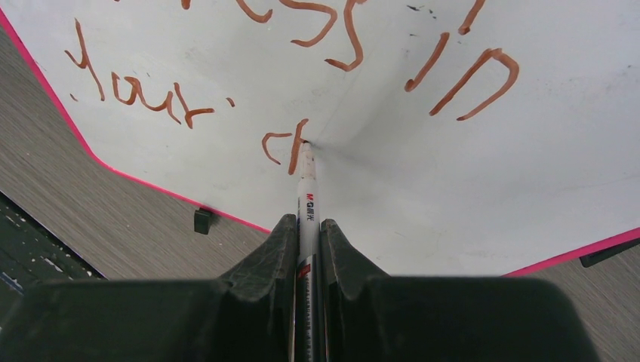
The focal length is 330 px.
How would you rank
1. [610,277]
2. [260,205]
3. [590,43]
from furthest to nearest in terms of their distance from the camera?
[610,277], [260,205], [590,43]

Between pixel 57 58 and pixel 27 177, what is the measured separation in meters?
0.196

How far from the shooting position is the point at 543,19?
99mm

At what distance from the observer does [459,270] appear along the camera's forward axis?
253mm

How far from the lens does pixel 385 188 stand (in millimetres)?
194

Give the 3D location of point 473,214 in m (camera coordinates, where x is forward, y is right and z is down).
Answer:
(0.189, 0.092, 0.017)

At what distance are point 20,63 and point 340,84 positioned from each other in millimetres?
336

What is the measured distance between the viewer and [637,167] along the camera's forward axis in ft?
0.432

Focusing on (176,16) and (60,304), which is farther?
(176,16)

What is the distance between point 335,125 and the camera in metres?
0.162

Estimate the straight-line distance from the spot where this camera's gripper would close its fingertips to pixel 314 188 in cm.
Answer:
1.7

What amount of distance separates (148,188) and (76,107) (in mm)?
110

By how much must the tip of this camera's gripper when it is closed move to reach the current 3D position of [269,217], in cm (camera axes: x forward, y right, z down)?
(12.9, -3.6, 1.0)

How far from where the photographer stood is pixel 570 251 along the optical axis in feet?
0.625

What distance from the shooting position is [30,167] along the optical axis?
0.313 meters

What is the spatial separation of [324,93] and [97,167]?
275mm

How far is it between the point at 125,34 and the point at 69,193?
9.28 inches

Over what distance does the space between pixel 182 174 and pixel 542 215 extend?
0.245 metres

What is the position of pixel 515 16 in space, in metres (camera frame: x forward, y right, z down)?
(0.100, 0.062, -0.053)

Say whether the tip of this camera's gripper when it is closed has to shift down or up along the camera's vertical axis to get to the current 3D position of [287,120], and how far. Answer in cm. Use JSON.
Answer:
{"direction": "up", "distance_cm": 5.2}

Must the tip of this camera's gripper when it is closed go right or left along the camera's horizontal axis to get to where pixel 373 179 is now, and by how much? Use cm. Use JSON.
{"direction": "right", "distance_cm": 3.7}

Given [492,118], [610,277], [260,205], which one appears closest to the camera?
[492,118]

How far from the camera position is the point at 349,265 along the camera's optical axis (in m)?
0.089

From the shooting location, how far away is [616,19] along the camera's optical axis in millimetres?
95

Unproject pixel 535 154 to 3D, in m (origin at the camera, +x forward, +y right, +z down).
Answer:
(0.141, 0.096, -0.014)

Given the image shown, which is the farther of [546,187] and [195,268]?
[195,268]

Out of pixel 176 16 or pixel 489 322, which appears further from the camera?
pixel 176 16
